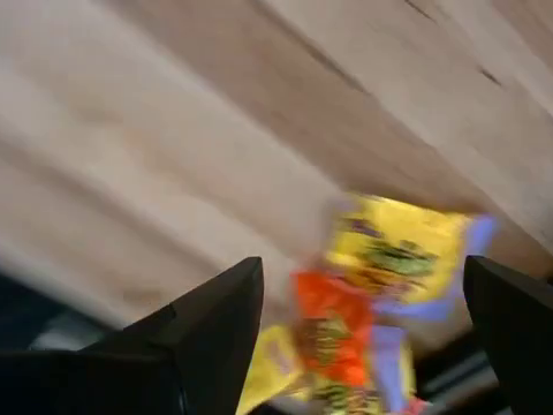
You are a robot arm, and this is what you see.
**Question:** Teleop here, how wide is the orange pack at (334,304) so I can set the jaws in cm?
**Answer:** approximately 4.1 cm

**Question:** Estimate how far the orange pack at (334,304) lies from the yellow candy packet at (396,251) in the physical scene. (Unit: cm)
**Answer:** approximately 4.8 cm

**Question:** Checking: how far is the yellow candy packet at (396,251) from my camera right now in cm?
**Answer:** approximately 19.1 cm

